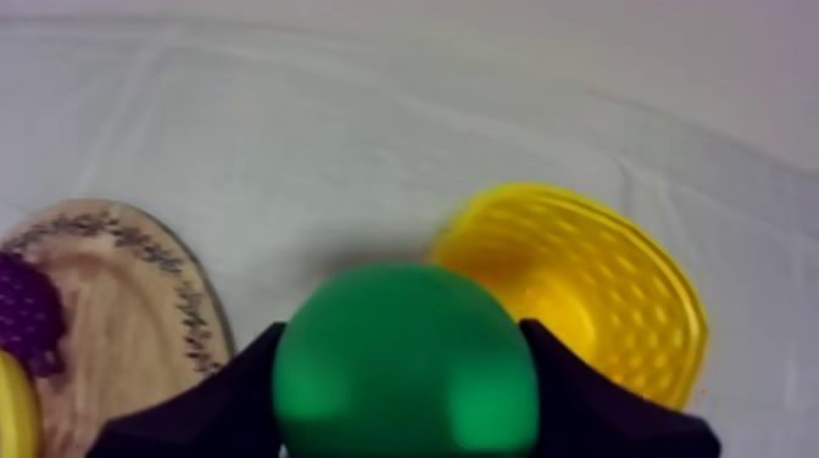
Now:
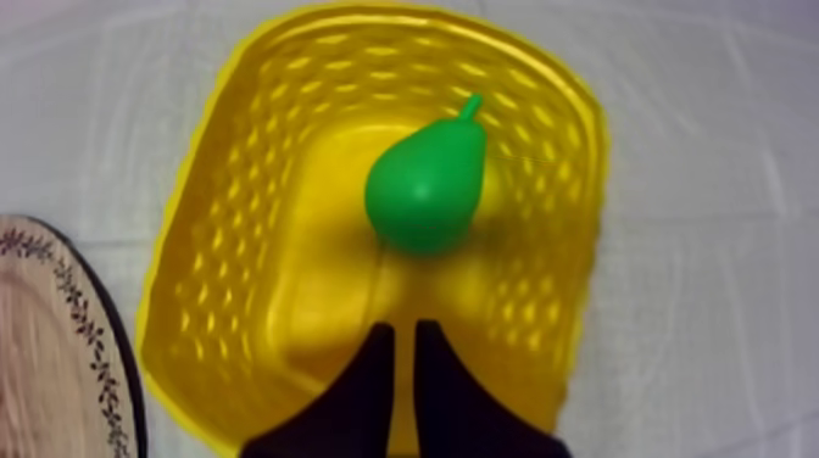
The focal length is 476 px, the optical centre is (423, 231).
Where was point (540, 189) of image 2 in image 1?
[636, 363]
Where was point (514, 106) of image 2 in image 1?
[642, 297]
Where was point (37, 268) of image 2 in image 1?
[162, 276]
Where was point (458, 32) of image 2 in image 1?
[633, 240]
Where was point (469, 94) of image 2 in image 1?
[613, 276]
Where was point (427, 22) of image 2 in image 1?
[616, 226]
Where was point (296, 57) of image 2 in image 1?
[501, 209]
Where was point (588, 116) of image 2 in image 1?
[695, 330]
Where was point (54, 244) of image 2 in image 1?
[190, 262]
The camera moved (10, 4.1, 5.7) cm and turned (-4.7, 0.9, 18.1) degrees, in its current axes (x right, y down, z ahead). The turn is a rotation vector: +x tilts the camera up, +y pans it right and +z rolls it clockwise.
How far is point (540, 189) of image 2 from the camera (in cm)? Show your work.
In image 1: (636, 363)
Lens distortion: too large to triangulate
Depth by eye ≈ 25.3 cm
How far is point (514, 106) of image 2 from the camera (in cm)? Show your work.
In image 1: (642, 297)
Lens distortion: too large to triangulate
Depth by eye ≈ 25.0 cm
